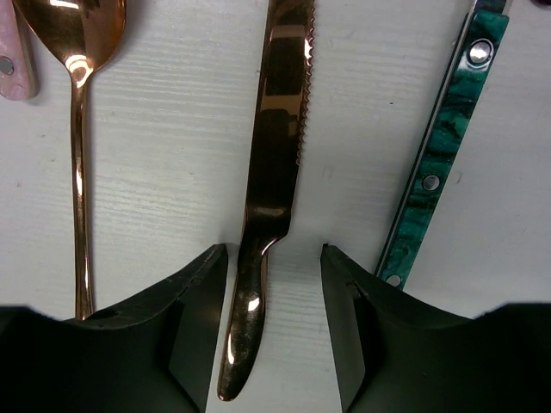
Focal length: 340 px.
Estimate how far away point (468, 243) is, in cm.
14.8
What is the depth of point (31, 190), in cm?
14.3
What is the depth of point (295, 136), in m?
0.13
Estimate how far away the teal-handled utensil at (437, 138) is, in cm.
12.3
